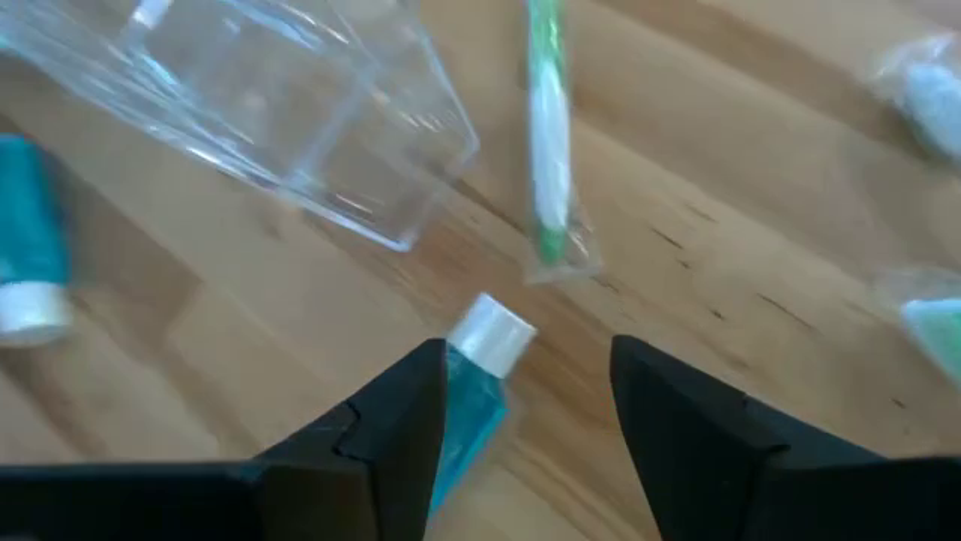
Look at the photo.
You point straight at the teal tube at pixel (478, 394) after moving 0.6 inches left and 1.6 inches down.
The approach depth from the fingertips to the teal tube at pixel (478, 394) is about 1.6 inches.
